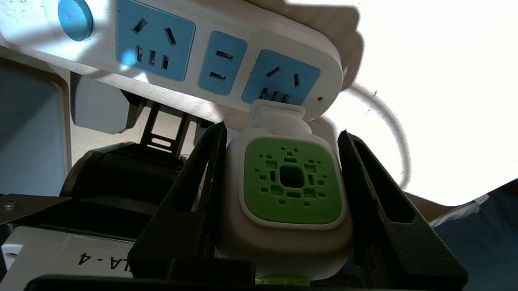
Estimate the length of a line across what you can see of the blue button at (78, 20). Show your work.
True size: about 1.6 cm
Edges: (59, 20), (93, 20)
Size in pixels = 93 - 59 = 34 px
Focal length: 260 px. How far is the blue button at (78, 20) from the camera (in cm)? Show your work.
Depth = focal length * true size / size in pixels = 260 * 1.6 / 34 = 12.2 cm
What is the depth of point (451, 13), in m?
0.15
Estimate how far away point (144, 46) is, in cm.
13.9
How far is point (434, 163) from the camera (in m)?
0.24
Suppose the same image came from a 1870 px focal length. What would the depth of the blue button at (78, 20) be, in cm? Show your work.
Depth = focal length * true size / size in pixels = 1870 * 1.6 / 34 = 88.0 cm
